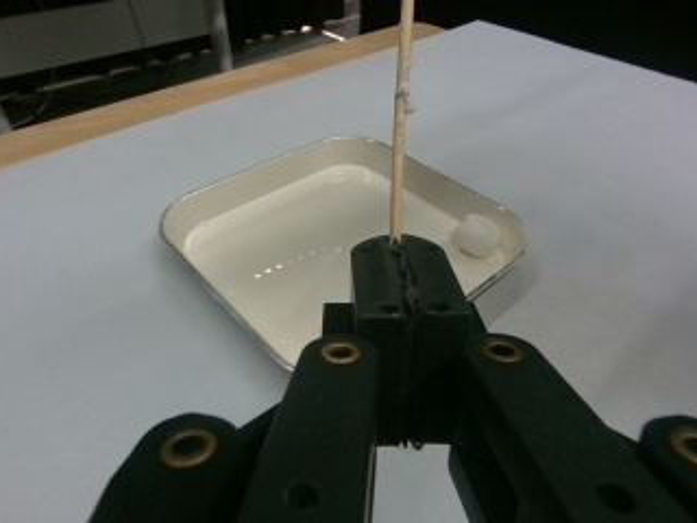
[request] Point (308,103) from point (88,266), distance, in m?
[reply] Around 0.224 m.
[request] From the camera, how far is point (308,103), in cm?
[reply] Around 39.3 cm.
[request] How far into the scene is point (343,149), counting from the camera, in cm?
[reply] Around 31.4 cm.
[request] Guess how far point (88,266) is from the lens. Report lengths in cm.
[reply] Around 24.6 cm.
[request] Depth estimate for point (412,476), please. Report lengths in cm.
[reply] Around 16.8 cm.
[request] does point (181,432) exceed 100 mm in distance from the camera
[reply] Nope.
